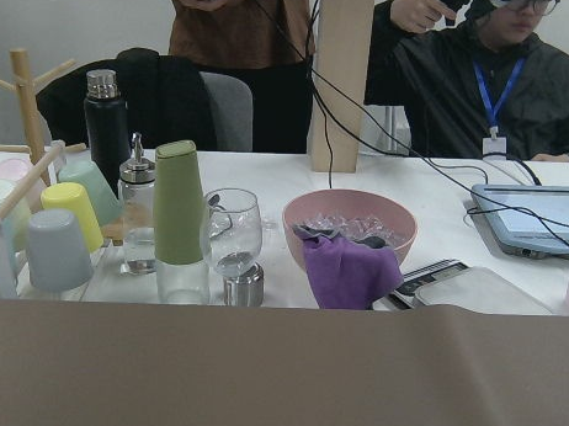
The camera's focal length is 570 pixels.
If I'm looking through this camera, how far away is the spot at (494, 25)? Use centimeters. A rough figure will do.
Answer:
144 cm
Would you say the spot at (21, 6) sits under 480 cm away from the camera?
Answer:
yep
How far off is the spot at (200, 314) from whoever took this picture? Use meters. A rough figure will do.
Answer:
0.61 m
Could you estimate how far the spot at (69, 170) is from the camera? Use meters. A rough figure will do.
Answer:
0.79 m
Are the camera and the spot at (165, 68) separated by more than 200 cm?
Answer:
nope
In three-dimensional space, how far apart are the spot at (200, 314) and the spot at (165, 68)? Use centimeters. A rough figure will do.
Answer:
84 cm
